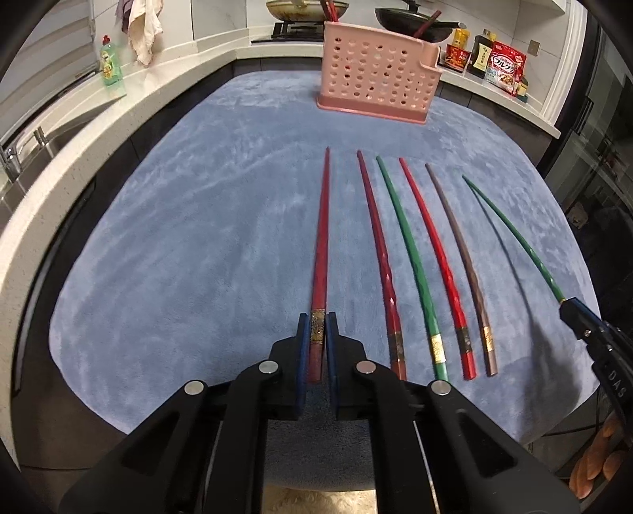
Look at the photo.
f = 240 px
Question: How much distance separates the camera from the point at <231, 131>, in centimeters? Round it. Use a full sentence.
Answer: Looking through the camera, the point at <231, 131> is about 27 cm away.

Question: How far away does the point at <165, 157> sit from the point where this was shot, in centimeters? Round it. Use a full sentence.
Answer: The range from the camera to the point at <165, 157> is 24 cm.

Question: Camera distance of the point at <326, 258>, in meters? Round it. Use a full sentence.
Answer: The range from the camera to the point at <326, 258> is 0.18 m.

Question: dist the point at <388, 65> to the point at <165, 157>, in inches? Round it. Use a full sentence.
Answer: The 3D distance between the point at <388, 65> and the point at <165, 157> comes to 13 in.

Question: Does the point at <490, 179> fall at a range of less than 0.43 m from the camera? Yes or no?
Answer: yes

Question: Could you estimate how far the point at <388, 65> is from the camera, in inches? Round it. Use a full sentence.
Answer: The point at <388, 65> is at a depth of 10 in.

